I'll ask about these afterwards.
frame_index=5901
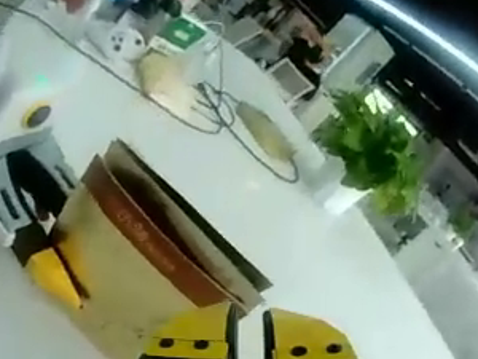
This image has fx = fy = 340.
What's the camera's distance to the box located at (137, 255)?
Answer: Around 192 millimetres
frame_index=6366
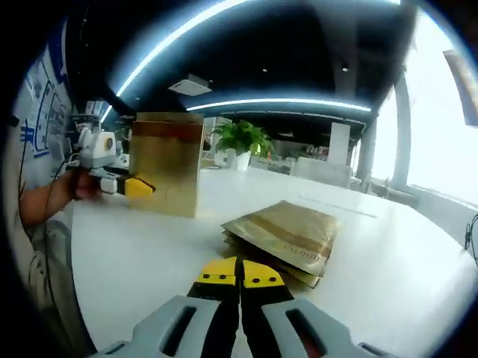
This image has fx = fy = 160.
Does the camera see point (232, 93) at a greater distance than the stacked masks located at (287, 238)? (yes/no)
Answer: Yes
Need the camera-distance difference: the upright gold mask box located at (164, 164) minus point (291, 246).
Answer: Around 70 millimetres
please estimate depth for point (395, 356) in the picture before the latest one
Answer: Around 574 millimetres
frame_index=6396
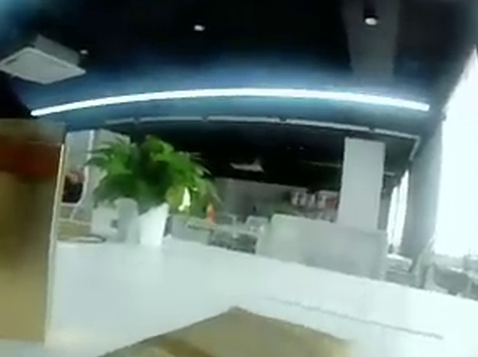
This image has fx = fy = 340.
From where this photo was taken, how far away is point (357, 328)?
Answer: Around 420 millimetres
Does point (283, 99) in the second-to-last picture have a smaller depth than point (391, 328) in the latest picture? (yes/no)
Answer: No
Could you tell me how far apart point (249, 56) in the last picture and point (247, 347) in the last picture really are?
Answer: Around 3942 millimetres
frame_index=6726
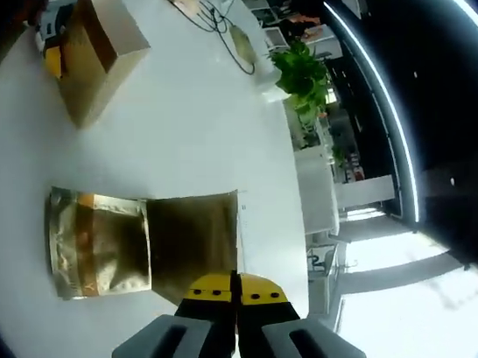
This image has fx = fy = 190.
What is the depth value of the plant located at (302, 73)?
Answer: Around 604 millimetres
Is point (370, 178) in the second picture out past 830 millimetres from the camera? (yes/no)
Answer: Yes
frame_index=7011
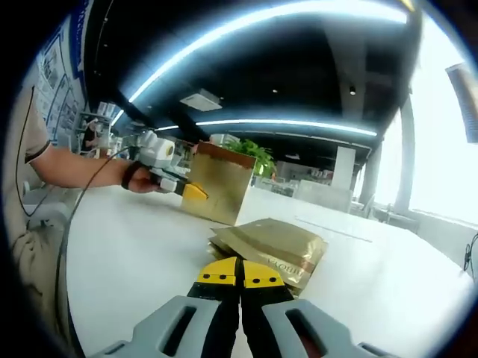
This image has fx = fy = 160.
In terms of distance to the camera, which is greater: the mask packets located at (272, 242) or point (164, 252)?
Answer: The mask packets located at (272, 242)
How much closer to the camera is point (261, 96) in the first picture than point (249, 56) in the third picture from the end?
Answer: 2530 millimetres
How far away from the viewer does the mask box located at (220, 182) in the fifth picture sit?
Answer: Around 315 millimetres
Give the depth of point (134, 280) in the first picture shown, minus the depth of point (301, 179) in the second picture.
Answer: -829 millimetres
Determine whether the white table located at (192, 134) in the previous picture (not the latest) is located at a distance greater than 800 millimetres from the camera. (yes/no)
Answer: No
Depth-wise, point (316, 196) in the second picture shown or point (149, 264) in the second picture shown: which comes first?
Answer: Point (149, 264) in the second picture shown
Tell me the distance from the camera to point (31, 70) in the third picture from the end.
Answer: Around 3627 millimetres
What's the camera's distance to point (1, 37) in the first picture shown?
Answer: Around 184 millimetres
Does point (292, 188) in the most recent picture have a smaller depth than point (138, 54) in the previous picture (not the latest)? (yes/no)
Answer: No
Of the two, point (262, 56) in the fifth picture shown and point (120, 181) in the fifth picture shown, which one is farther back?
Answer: Point (262, 56) in the fifth picture shown
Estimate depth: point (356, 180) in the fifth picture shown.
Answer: Around 4798 millimetres
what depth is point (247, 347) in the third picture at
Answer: Around 204 millimetres
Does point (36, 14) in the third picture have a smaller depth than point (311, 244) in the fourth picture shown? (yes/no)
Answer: No
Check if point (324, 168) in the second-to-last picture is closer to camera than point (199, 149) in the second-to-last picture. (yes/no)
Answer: No
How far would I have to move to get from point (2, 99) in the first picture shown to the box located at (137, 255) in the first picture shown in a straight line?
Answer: Around 139 millimetres
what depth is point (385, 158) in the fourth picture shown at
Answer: Around 4147 millimetres
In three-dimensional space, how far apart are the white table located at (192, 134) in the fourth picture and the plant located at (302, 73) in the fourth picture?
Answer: Around 518 millimetres
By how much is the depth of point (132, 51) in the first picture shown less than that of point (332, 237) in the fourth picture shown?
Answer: 1613 millimetres
